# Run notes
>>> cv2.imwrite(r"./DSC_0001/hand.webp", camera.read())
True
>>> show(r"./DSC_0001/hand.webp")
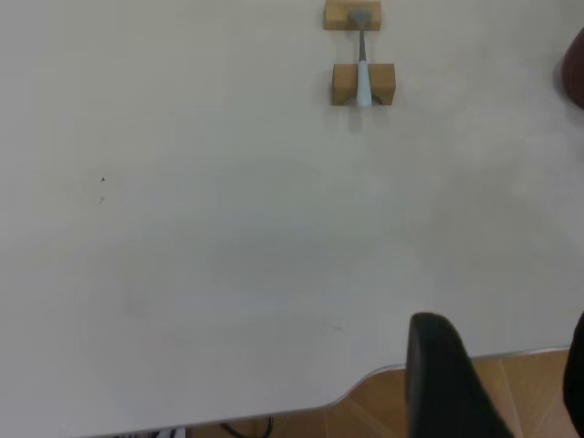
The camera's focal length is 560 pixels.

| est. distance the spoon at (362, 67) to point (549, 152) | 200 mm |
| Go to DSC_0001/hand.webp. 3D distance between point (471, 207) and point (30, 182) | 422 mm |
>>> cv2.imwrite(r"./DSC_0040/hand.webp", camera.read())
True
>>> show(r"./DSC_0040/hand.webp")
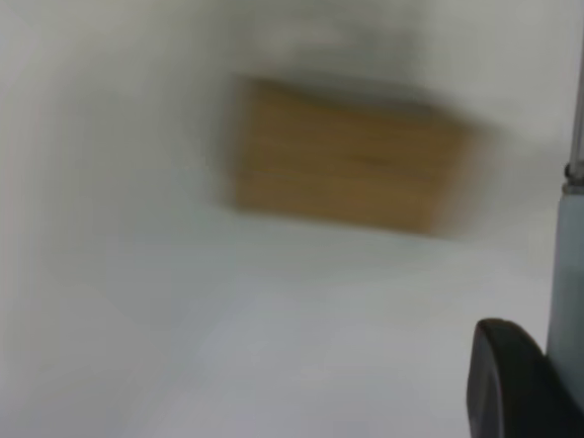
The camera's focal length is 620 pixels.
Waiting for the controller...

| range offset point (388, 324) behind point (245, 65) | 38 mm |
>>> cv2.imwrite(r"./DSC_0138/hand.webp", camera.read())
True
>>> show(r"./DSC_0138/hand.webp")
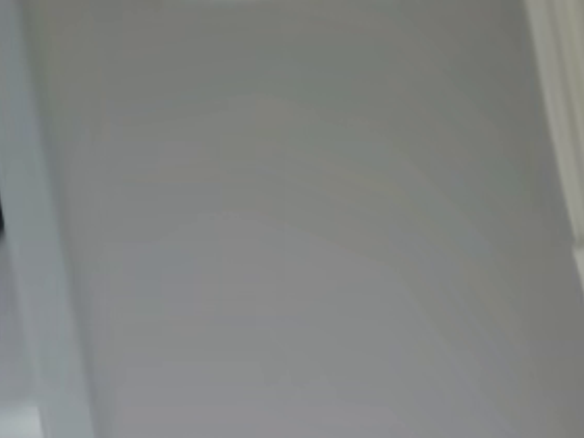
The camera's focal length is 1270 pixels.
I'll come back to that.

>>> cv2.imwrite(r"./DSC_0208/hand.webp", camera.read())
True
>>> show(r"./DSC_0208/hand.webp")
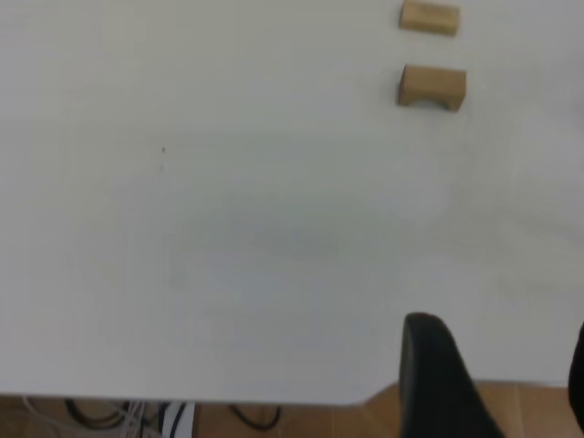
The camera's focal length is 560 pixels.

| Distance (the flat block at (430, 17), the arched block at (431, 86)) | 105 mm |
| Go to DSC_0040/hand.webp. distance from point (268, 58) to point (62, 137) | 61 mm |
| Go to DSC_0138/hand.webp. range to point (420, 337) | 1461 mm |
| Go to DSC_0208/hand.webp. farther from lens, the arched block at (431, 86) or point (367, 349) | the arched block at (431, 86) |
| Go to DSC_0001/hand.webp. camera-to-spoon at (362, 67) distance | 555 mm |
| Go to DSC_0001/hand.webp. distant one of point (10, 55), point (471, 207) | point (10, 55) |
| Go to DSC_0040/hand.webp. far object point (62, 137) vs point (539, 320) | point (539, 320) |
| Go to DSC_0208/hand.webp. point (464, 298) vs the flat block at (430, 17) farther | the flat block at (430, 17) |
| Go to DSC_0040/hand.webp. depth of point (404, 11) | 168 mm |
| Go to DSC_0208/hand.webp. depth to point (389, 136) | 563 mm |
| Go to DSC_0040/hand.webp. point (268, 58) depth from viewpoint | 170 mm |
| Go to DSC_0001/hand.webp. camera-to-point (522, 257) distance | 504 mm |
